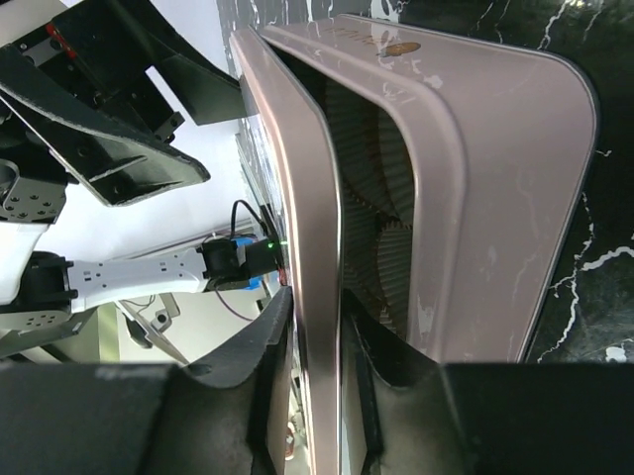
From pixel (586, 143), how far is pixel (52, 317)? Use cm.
61.4cm
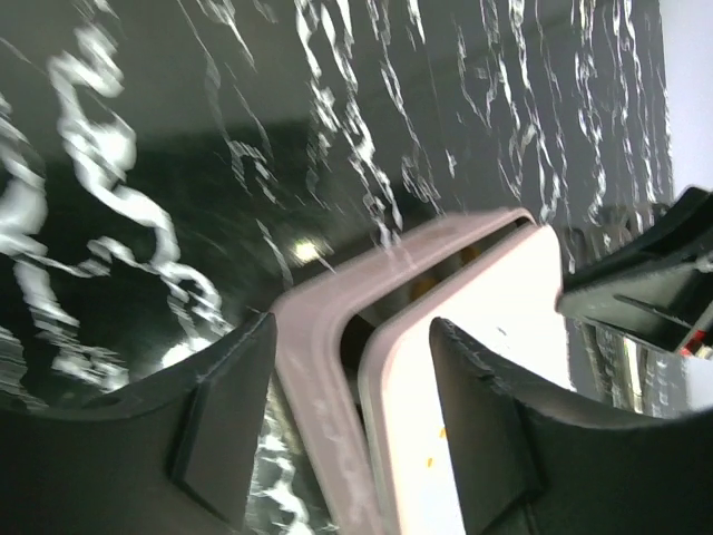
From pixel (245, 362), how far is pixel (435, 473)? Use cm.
14.7cm
